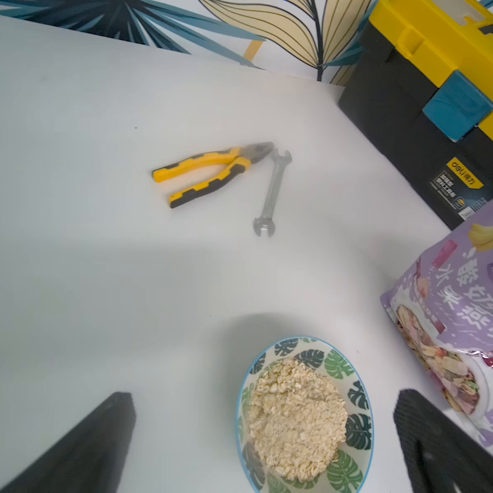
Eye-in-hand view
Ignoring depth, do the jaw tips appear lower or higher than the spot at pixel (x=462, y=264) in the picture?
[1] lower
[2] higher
[1]

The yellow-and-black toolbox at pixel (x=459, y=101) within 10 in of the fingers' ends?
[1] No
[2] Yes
[1]

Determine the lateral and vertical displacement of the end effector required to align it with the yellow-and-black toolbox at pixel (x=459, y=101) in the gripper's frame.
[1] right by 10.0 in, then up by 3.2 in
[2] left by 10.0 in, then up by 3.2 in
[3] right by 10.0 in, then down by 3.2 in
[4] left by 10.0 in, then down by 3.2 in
[1]

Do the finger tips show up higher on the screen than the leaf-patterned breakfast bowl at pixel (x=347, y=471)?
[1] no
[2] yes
[2]

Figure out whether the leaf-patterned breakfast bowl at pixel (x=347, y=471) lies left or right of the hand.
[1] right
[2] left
[1]

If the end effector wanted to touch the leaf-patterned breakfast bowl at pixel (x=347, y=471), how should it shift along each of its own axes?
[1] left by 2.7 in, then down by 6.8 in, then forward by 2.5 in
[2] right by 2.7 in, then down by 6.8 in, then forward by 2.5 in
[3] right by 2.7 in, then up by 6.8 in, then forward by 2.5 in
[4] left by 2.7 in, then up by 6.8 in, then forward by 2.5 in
[2]

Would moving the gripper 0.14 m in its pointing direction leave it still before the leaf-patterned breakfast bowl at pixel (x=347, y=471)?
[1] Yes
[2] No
[2]

